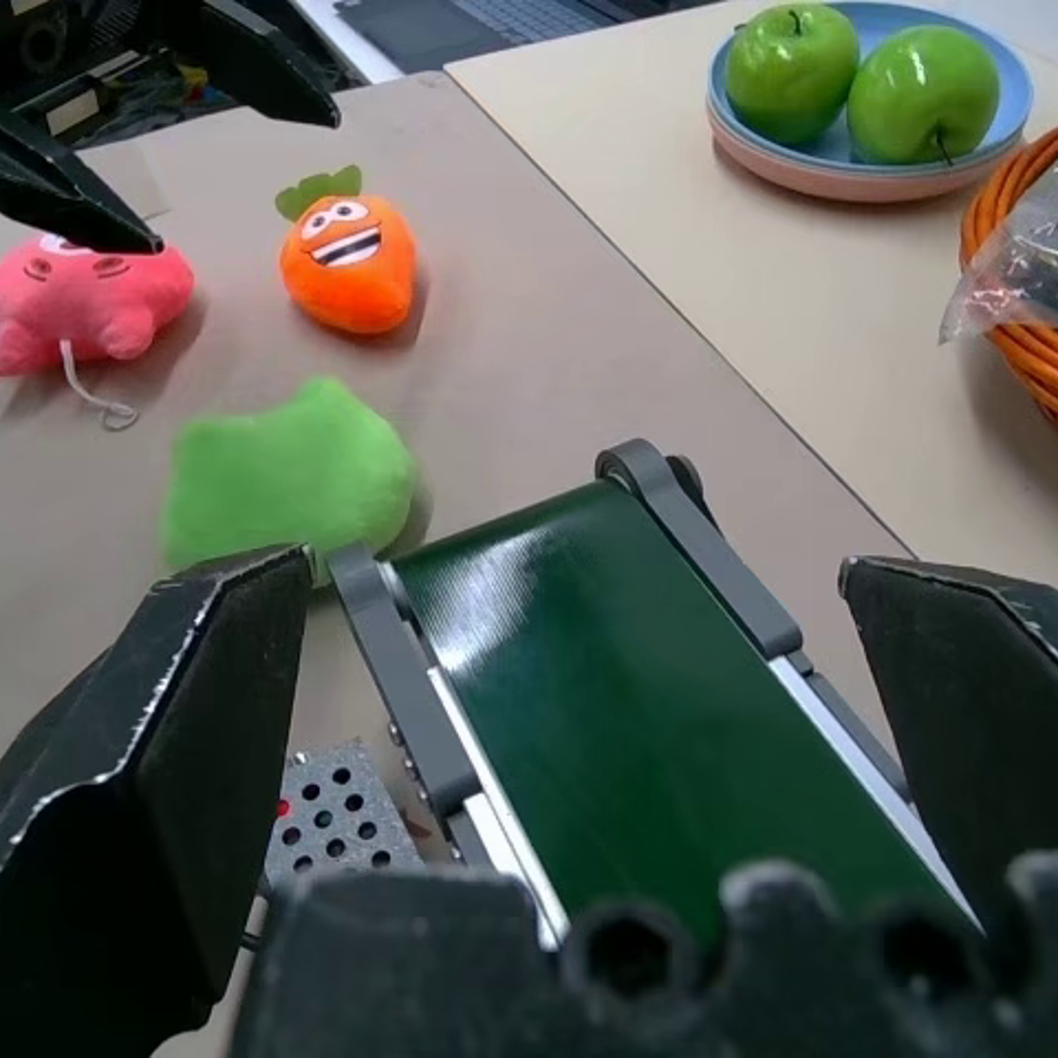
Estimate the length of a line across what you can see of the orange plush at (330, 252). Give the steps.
True size: about 6.8 cm
Edge pixels: (280, 254), (414, 249)
Size in the image = sqrt((414 - 280)^2 + (254 - 249)^2) = 134 px
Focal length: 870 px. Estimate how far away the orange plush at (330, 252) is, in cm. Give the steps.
Depth = focal length * true size / size in the image = 870 * 6.8 / 134 = 44.1 cm
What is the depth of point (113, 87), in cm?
27.2
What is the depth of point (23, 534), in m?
0.37
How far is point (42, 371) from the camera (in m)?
0.44
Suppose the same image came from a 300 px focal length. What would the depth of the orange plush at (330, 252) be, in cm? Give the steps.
Depth = focal length * true size / size in the image = 300 * 6.8 / 134 = 15.2 cm
